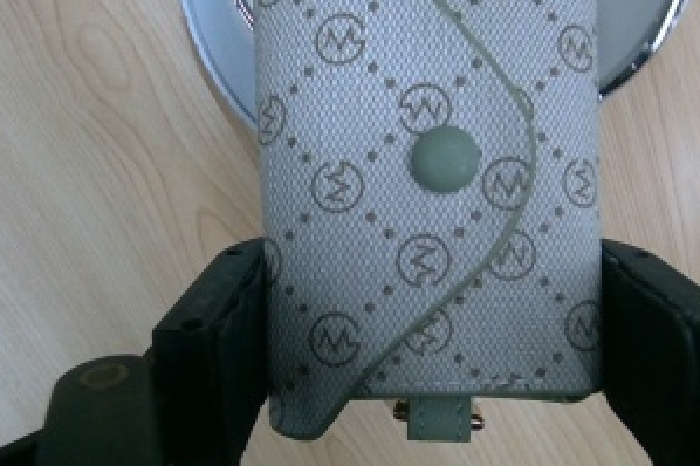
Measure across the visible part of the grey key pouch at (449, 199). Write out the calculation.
True span ≈ 5.4 cm
Opposite edges: (263, 199), (595, 199)
Apparent span = 595 - 263 = 332 px
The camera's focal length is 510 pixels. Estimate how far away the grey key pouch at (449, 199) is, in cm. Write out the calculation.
Depth = focal length * true span / apparent span = 510 * 5.4 / 332 = 8.3 cm
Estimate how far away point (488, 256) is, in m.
0.081
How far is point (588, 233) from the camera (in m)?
0.083
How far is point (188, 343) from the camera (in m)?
0.065
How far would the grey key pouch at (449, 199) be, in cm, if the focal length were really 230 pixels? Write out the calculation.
Depth = focal length * true span / apparent span = 230 * 5.4 / 332 = 3.7 cm
